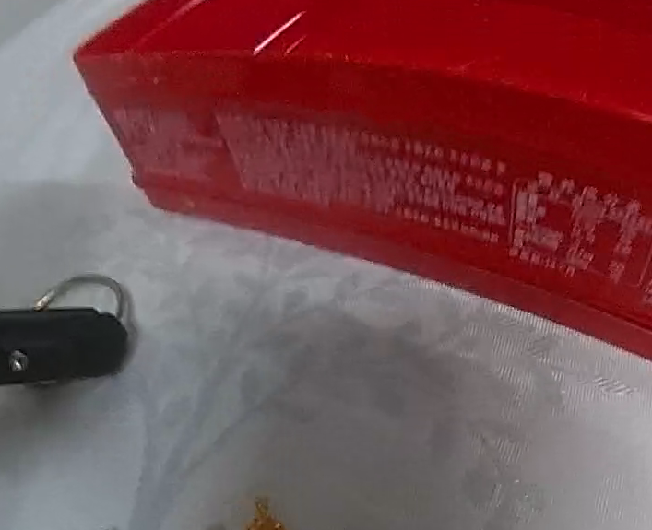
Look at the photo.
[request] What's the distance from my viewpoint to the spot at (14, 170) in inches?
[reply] Around 10.6 inches.
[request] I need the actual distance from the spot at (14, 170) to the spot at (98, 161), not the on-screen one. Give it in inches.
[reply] They're about 2.5 inches apart.
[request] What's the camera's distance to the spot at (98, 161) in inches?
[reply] Depth: 9.8 inches.
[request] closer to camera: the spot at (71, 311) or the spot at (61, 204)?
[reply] That would be the spot at (71, 311).
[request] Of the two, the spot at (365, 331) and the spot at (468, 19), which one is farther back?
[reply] The more distant is the spot at (468, 19).
